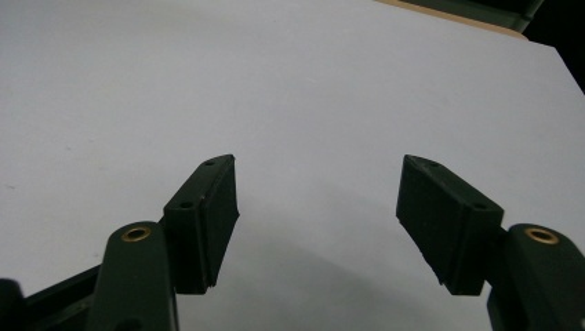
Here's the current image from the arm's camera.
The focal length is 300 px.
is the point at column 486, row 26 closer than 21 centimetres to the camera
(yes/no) no
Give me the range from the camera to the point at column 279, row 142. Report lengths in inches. 6.3
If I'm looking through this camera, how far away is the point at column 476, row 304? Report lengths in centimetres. 11.3
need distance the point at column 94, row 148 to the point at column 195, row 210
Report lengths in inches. 4.2
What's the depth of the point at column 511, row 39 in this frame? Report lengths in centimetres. 30.2
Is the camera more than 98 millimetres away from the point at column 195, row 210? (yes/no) no
